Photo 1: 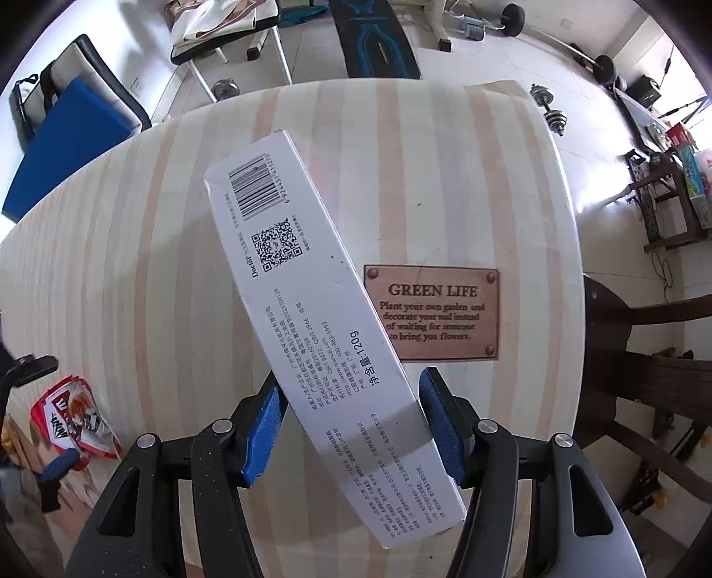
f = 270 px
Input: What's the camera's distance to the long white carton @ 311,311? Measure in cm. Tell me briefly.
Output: Maybe 9.9 cm.
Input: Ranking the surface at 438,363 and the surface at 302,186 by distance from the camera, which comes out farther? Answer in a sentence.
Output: The surface at 438,363 sits farther back.
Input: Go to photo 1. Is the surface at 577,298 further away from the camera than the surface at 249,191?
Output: yes
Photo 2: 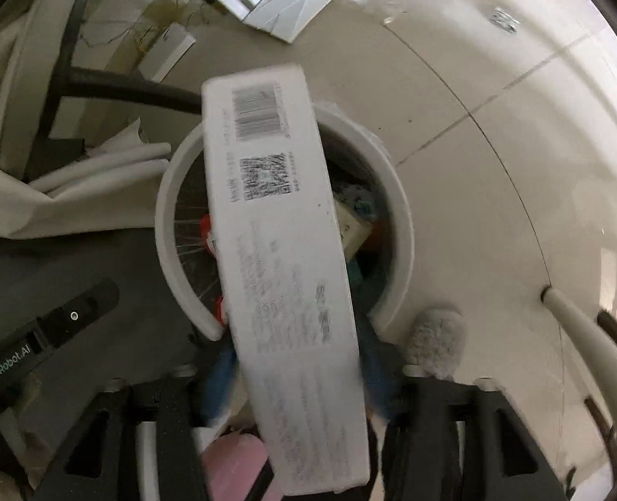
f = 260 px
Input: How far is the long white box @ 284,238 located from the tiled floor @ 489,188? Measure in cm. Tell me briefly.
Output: About 41.0 cm, straight-line.
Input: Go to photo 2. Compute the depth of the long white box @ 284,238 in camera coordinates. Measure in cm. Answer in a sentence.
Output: That's 8.6 cm.
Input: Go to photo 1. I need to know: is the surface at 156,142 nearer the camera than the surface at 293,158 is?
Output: no
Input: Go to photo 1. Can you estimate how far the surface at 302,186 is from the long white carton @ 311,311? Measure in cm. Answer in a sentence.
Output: My estimate is 5.1 cm.
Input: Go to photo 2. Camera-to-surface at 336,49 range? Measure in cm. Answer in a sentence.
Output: The depth is 34.2 cm.
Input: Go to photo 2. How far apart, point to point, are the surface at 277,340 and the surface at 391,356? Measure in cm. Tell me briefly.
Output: Just about 4.2 cm.
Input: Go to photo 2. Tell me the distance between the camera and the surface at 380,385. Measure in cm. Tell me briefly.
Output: 7.4 cm, roughly.
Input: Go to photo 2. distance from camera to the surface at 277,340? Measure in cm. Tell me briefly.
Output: 8.5 cm from the camera.
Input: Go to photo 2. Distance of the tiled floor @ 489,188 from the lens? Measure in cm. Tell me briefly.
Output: Somewhere near 33.9 cm.
